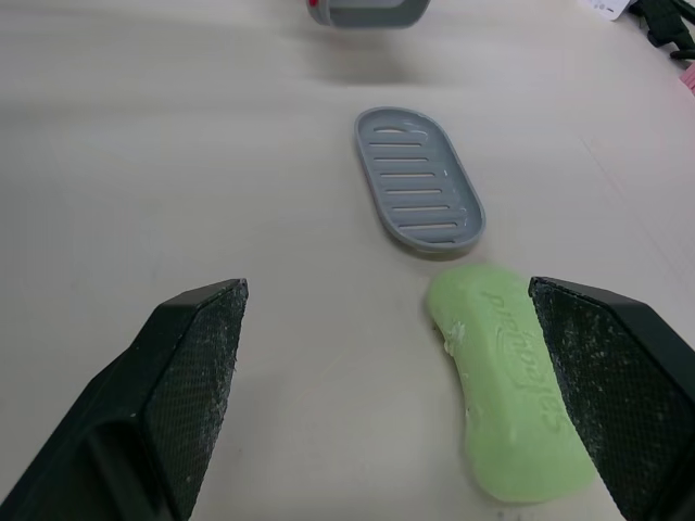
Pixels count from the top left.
Q1. What is the distance between the camera and the grey tray seen at <418, 194> in centimetres? Format: JSON
A1. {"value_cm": 20.9}

Q2. What is the distance between the camera and pixel <579, 361> in centimetres? Format: JSON
A2. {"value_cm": 8.2}

Q3. What is the distance between the camera and the green soap seen at <516, 392> in centimetres? Format: JSON
A3. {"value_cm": 13.8}

